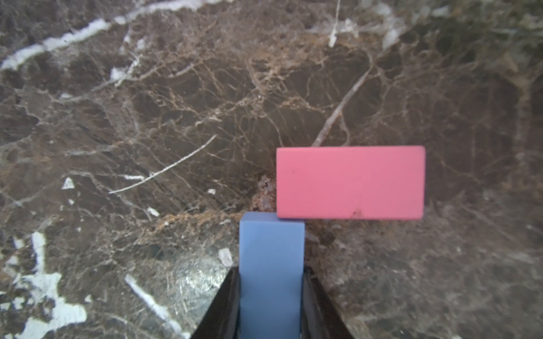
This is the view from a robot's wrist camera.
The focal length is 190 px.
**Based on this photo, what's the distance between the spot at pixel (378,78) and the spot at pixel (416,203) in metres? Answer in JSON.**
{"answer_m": 0.056}

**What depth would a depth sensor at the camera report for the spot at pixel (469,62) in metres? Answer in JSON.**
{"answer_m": 0.088}

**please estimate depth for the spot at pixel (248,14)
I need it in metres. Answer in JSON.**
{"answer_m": 0.094}

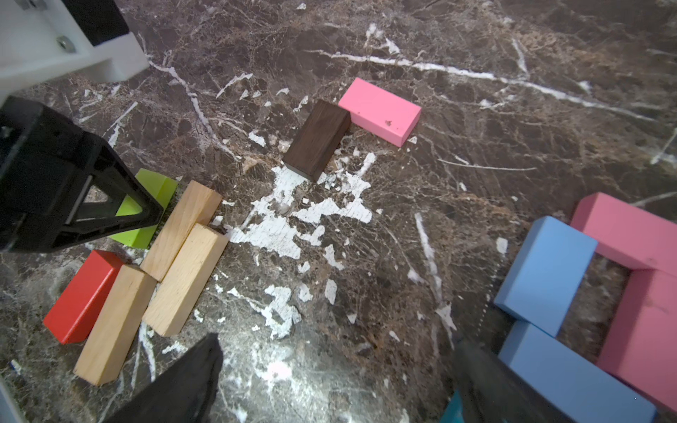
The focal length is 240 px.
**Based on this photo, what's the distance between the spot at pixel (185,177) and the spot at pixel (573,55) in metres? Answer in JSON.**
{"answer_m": 0.341}

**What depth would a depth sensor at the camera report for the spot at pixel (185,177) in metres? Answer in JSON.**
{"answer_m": 0.218}

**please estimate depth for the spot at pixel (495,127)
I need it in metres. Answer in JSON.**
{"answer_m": 0.184}

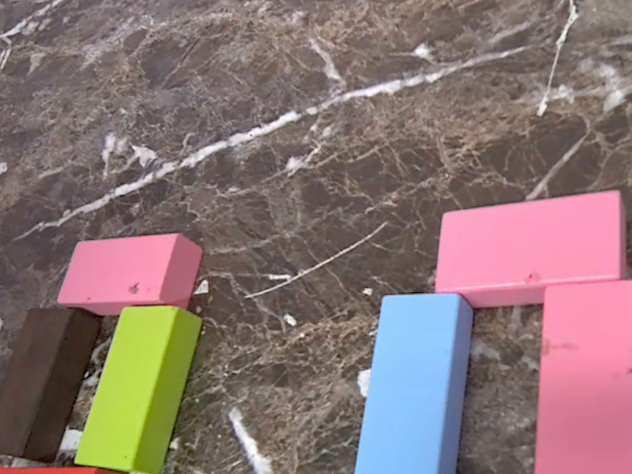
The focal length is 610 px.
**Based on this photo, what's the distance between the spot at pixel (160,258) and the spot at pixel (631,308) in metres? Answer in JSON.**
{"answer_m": 0.194}

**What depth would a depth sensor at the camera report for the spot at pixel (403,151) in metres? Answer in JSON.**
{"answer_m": 0.252}

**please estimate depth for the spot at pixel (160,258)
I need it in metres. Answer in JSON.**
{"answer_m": 0.280}

